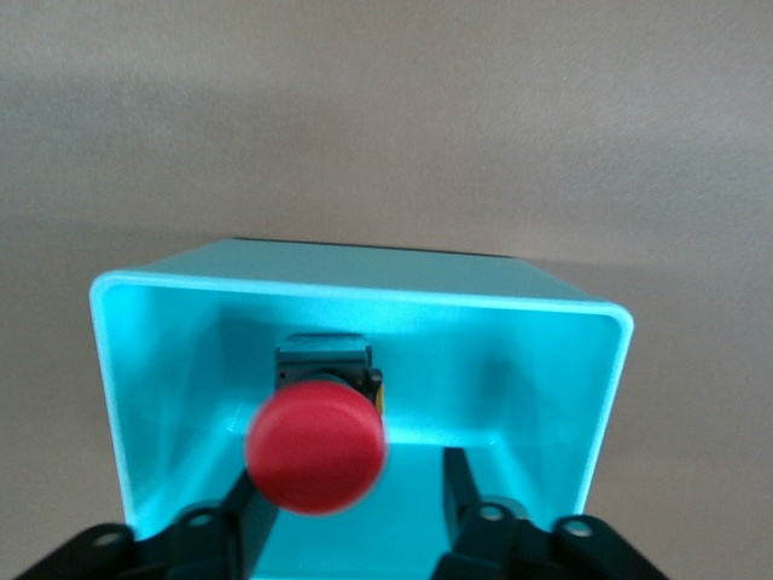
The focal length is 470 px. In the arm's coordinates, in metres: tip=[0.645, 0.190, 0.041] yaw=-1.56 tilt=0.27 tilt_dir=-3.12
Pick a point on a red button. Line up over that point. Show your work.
Red button: pixel (315, 452)
Going straight down, the gripper lands at: (360, 472)
Error right in the image ≈ -0.012 m
Error up in the image ≈ 0.022 m
Image right, in the arm's axes = (cos(yaw), sin(yaw)) = (cos(-1.56), sin(-1.56)) = (0.011, -1.000)
Image up, in the arm's axes = (-sin(yaw), cos(yaw)) = (1.000, 0.011)
Move = error right × image right + error up × image up = -0.012 × (0.011, -1.000) + 0.022 × (1.000, 0.011) = (0.022, 0.012) m
Goal = tip + move = (0.645, 0.190) + (0.022, 0.012) = (0.667, 0.202) m
Distance to move = √(0.022² + 0.012²) = 0.025 m
Lined up before moving (within 0.02 m)? 0.025 ≥ 0.02, so no
